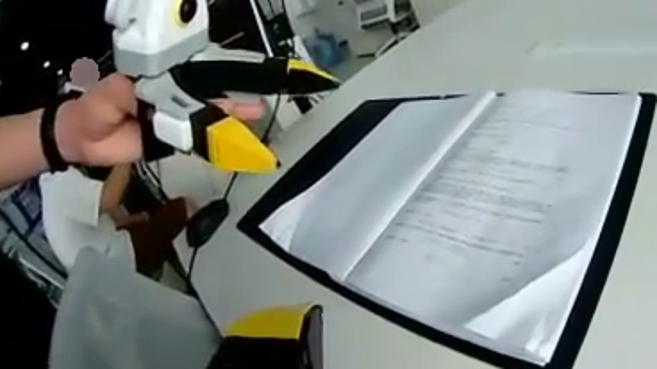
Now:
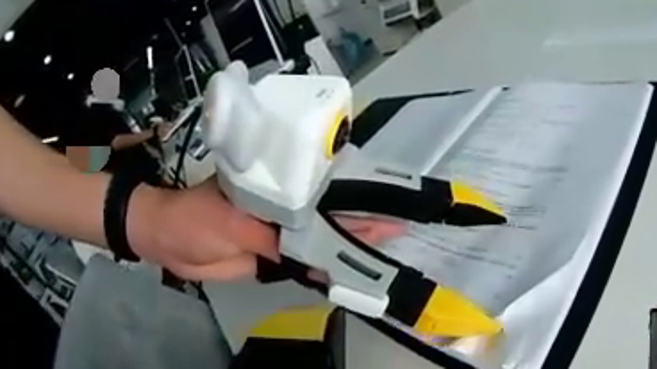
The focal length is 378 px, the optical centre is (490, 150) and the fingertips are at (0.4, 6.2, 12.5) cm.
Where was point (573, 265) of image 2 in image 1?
[580, 255]
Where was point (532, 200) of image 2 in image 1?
[536, 196]
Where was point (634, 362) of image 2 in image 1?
[652, 352]
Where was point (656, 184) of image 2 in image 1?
[648, 187]
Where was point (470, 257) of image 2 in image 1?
[477, 246]
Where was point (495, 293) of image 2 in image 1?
[504, 278]
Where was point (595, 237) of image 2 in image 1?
[596, 231]
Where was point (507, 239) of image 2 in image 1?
[513, 231]
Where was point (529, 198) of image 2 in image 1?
[532, 194]
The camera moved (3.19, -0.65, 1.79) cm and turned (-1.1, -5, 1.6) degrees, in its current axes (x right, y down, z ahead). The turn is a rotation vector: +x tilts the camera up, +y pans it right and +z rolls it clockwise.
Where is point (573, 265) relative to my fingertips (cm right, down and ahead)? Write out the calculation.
Match in image 1: (580, 255)
Lens distortion: small
Without the rotation = (580, 255) rotated by (1.1, 5, -1.6) degrees = (618, 247)
Shift in x = 618 - 573 = 45 px
Pixels from centre = 618 - 490 = 128 px
Depth = (focal length × move right - pixels from centre × move ahead) / shift = (378 × 3.19 - 128 × 1.79) / 45 = (1205.82 - 229.12) / 45 = 976.7 / 45 = 21.7 cm
Right of the camera ≈ 5.1 cm
Down from the camera ≈ 7.0 cm
From the fingertips = (right, down, depth) - fingertips = (5.1, 7.0, 21.7) - (0.4, 6.2, 12.5) = (4.7, 0.8, 9.2) cm
Between the fingers? no
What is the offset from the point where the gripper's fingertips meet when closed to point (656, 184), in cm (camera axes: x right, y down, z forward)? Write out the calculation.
Match in image 1: (648, 187)
Lens distortion: small
Without the rotation = (648, 187) rotated by (1.1, 5, -1.6) degrees = (689, 176)
Shift in x = 689 - 656 = 33 px
Pixels from centre = 689 - 490 = 199 px
Depth = (focal length × move right - pixels from centre × move ahead) / shift = (378 × 3.19 - 199 × 1.79) / 33 = (1205.82 - 356.21) / 33 = 849.61 / 33 = 25.7 cm
Right of the camera ≈ 12.1 cm
Down from the camera ≈ 2.5 cm
From the fingertips = (right, down, depth) - fingertips = (12.1, 2.5, 25.7) - (0.4, 6.2, 12.5) = (11.7, -3.7, 13.2) cm
Between the fingers? no
